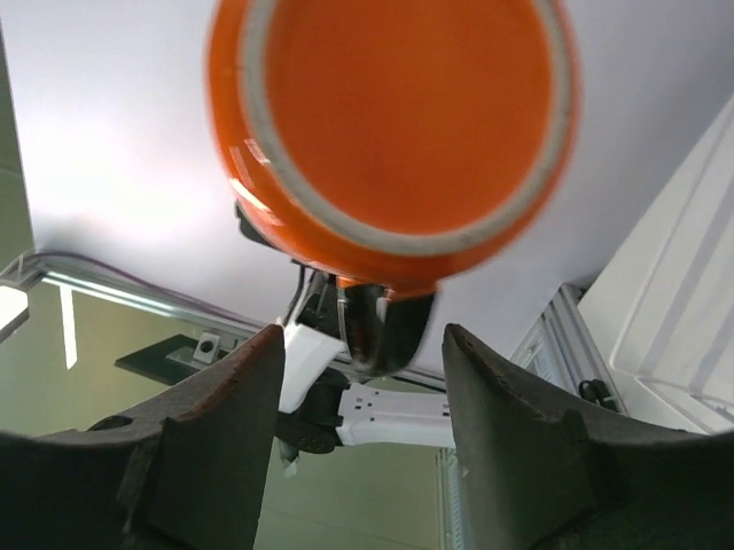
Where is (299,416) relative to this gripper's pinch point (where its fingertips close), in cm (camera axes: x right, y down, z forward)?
(-8.1, 14.9, 37.5)

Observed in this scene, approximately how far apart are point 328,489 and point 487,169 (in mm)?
1384

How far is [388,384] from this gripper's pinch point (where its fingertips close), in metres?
0.734

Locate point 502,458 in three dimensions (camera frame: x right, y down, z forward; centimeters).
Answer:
(2.5, 3.5, 8.5)

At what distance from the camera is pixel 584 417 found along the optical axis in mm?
72

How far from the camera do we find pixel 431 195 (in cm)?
10.1

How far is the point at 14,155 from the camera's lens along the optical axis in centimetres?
82.0

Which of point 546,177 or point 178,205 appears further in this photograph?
point 178,205

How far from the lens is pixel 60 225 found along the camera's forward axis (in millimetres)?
788

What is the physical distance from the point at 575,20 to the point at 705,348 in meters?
0.417

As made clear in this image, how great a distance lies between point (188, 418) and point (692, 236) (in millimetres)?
434

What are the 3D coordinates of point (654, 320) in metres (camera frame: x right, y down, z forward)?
(0.247, 0.039, 0.386)

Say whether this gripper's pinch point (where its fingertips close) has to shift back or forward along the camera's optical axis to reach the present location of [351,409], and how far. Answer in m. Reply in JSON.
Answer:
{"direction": "forward", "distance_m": 0.385}

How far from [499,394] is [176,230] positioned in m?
0.782

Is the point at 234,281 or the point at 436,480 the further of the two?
the point at 436,480

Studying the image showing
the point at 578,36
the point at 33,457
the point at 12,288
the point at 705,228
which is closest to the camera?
the point at 33,457

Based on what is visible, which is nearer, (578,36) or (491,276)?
(578,36)

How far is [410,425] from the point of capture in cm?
51.8

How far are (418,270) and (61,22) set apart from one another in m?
0.743

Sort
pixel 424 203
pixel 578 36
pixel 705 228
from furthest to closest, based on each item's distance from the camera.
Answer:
pixel 578 36 → pixel 705 228 → pixel 424 203

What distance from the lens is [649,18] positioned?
54.6 centimetres

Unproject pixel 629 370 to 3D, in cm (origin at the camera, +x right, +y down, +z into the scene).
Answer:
(22.5, 8.4, 38.7)

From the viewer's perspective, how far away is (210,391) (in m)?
0.089

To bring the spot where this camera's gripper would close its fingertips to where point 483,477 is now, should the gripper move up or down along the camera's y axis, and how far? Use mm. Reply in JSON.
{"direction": "down", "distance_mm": 28}

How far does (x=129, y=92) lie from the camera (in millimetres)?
645

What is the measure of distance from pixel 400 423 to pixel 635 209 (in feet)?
1.610

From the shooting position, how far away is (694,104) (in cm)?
59.4
